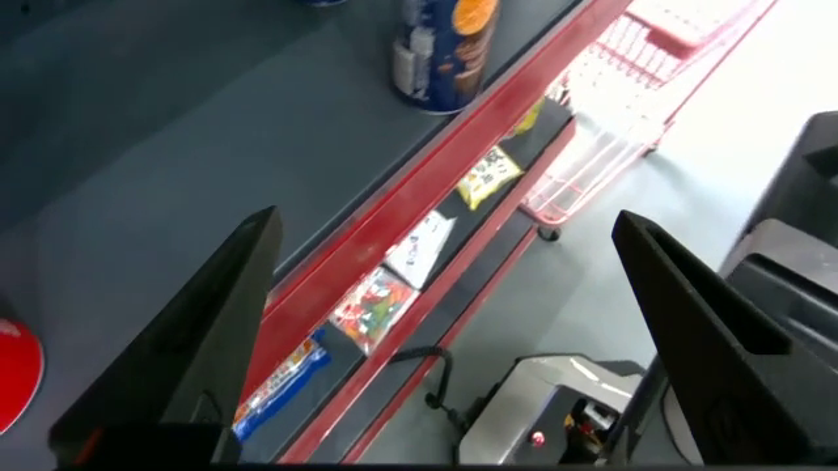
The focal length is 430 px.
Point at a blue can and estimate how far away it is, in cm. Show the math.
Position in the image: (440, 46)
Endpoints: (396, 41), (484, 60)
Apparent size = sqrt((484 - 396)**2 + (60 - 41)**2) = 90 px
Physical size ~ 6.0 cm
Distance from the camera = focal length * physical size / apparent size = 430 * 6.0 / 90 = 28.7 cm
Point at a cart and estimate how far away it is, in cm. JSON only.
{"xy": [647, 43], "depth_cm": 73.3}
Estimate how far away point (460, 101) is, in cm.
30.7
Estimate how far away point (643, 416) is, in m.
0.362
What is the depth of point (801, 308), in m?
0.390
